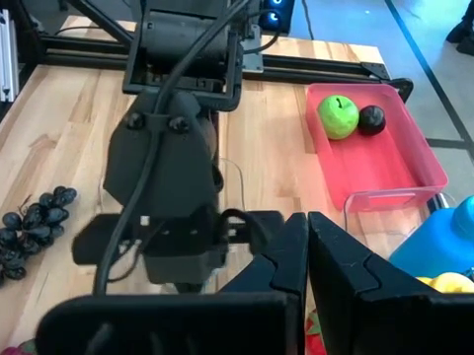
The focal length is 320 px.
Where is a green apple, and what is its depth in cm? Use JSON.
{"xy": [338, 109], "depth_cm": 57.2}
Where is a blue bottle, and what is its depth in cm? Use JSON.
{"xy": [447, 246], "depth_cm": 36.1}
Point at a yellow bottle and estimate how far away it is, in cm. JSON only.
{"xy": [452, 282], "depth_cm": 27.9}
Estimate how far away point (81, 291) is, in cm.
39.6
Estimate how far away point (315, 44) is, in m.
0.822
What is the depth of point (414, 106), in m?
2.156
